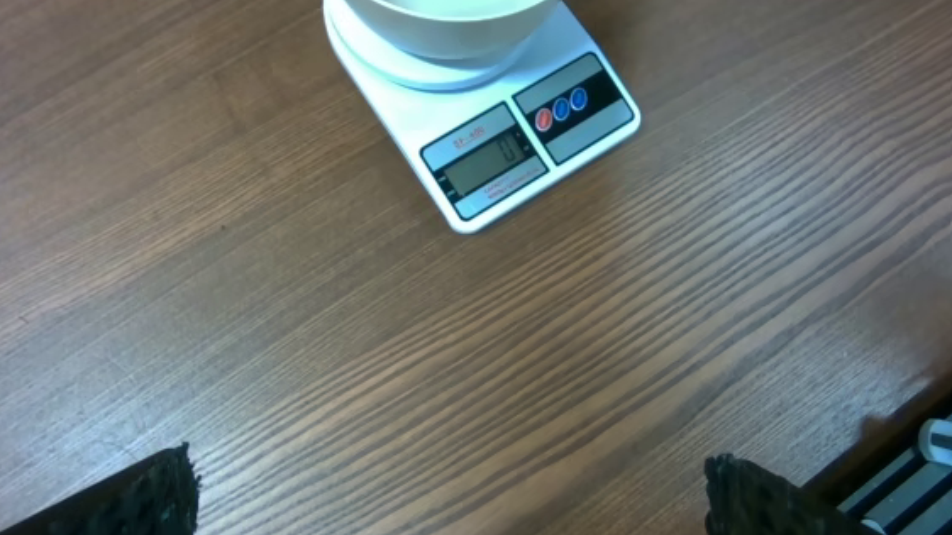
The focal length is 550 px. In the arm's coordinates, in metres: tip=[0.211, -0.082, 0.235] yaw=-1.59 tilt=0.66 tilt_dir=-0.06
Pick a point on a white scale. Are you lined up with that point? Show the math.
White scale: at (505, 143)
Going straight down, the gripper lands at: (446, 423)
Gap right in the picture ≈ 0.034 m
Gap up in the picture ≈ 0.177 m
Picture right, in the arm's axes = (cos(yaw), sin(yaw)) = (cos(-1.59), sin(-1.59)) = (-0.019, -1.000)
Picture up, in the arm's axes = (-sin(yaw), cos(yaw)) = (1.000, -0.019)
Move = gap right · picture right + gap up · picture up = 0.034 · (-0.019, -1.000) + 0.177 · (1.000, -0.019) = (0.176, -0.037) m
New position = tip + move = (0.211, -0.082) + (0.176, -0.037) = (0.387, -0.119) m
Length of the move = √(0.176² + (-0.037)²) = 0.180 m
Lined up (within 0.02 m)? 0.180 ≥ 0.02, so no
